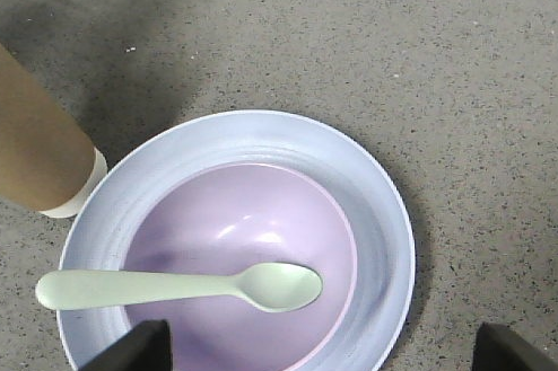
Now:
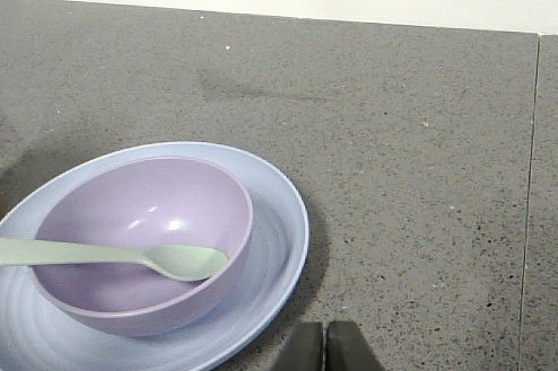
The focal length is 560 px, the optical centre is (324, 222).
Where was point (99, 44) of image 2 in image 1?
out of view
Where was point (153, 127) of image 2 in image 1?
[240, 61]
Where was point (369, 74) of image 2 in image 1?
[504, 5]
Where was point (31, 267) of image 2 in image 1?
[123, 307]
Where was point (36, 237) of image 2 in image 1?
[126, 263]
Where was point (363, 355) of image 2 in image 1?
on the gripper
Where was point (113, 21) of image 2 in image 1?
out of view
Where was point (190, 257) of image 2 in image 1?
[282, 278]
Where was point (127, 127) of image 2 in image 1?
[211, 57]
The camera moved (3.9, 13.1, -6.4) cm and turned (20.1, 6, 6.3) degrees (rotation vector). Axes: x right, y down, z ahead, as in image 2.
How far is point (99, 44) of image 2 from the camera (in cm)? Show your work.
Match in image 1: out of view, so can't triangulate
Estimated depth ≈ 68.1 cm
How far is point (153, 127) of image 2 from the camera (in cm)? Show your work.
Match in image 1: (240, 61)
Lens distortion: small
Corrected for the turn = (240, 61) rotated by (-20.1, -6, -6.3) degrees = (176, 273)
Shift in y = 273 - 127 = 146 px
Pixels from centre = 273 - 222 = 51 px
Depth = (focal length × move down - pixels from centre × move ahead) / shift = (560 × 13.1 - 51 × (-6.4)) / 146 = (7336 - (-326.4)) / 146 = 7662.4 / 146 = 52.5 cm
